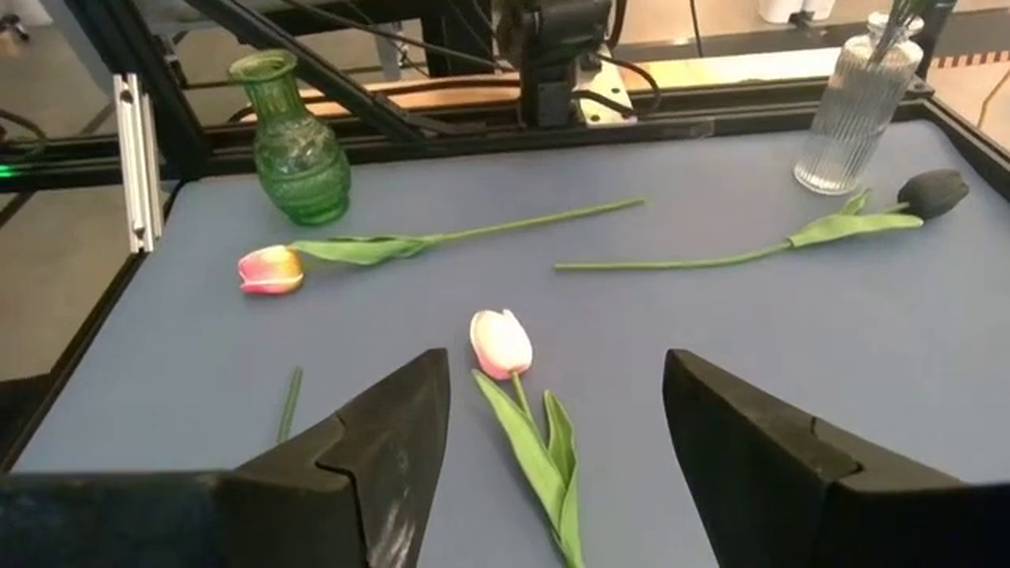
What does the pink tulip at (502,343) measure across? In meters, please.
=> About 0.036 meters, judging by the image.
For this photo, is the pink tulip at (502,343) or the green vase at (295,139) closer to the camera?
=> I'd say the pink tulip.
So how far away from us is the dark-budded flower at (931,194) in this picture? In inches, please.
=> I'd say 15.3 inches.
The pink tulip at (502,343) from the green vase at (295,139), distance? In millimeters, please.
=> About 235 millimeters, straight-line.
